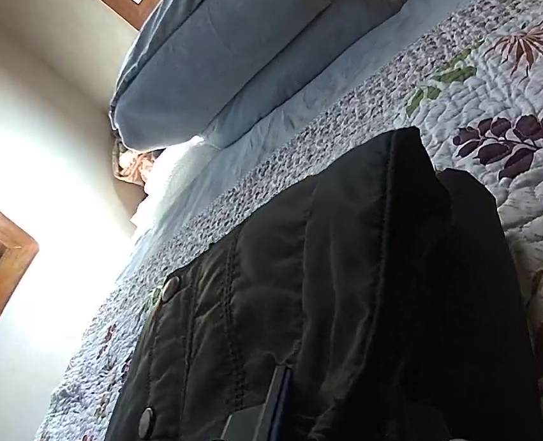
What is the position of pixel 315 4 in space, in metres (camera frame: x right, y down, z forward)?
(0.076, -0.474, 0.763)

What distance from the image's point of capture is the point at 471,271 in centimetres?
13.8

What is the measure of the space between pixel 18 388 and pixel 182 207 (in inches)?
43.15

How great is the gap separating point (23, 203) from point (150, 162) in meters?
0.705

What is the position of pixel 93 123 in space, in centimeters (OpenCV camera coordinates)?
(-108.0, -60.3, 214.9)

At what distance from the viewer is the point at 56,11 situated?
1.817 m

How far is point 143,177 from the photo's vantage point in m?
2.089

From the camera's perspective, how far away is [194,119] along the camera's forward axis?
0.992 metres

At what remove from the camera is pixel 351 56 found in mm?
748

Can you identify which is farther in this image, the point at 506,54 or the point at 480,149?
the point at 506,54

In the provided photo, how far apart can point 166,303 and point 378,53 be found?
1.899ft

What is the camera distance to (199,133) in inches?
42.72

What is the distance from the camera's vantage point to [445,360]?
0.113 m

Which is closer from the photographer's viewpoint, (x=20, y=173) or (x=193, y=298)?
(x=193, y=298)

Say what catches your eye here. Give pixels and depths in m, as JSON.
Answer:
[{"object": "waistband snaps", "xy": [170, 288], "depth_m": 0.267}]

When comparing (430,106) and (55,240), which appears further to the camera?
(55,240)

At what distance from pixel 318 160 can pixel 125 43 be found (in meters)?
1.962

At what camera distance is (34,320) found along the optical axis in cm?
146.5
